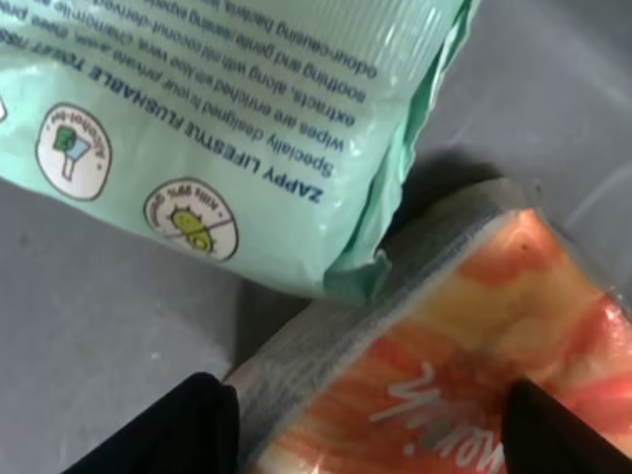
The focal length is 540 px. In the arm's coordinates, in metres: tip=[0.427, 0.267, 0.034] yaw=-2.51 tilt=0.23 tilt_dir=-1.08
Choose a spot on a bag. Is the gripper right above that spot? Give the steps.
Bag: at (174, 64)
Where the gripper would land: (362, 405)
Offset right in the image ≈ -0.026 m
Offset up in the image ≈ 0.056 m
Image right, in the arm's axes = (cos(yaw), sin(yaw)) = (cos(-2.51), sin(-2.51)) = (-0.807, -0.590)
Image up, in the arm's axes = (-sin(yaw), cos(yaw)) = (0.590, -0.807)
Move = offset right * image right + offset up * image up = -0.026 * (-0.807, -0.590) + 0.056 * (0.590, -0.807) = (0.054, -0.030) m
New position = tip + move = (0.427, 0.267) + (0.054, -0.030) = (0.481, 0.237) m
Distance to move = sqrt(0.054^2 + (-0.030)^2) = 0.062 m
Lined up (within 0.02 m)? 0.062 >= 0.02, so no
